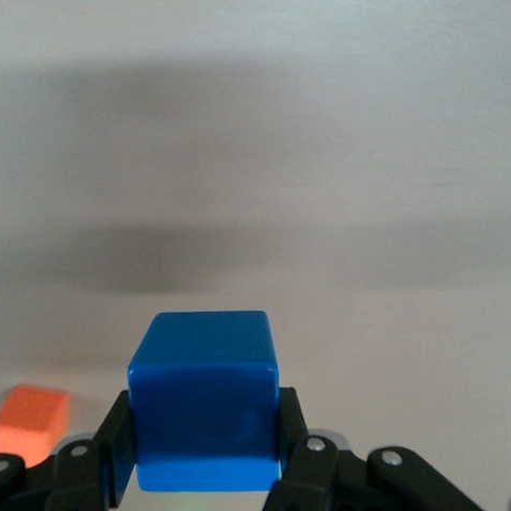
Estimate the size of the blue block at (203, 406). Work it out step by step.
Actual span: about 6.5 cm
Endpoints: (202, 312), (205, 491)
Apparent span = sqrt((205 - 202)^2 + (491 - 312)^2) = 179 px
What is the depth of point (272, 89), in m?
0.260
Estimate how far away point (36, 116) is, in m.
0.272
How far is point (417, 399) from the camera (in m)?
0.378
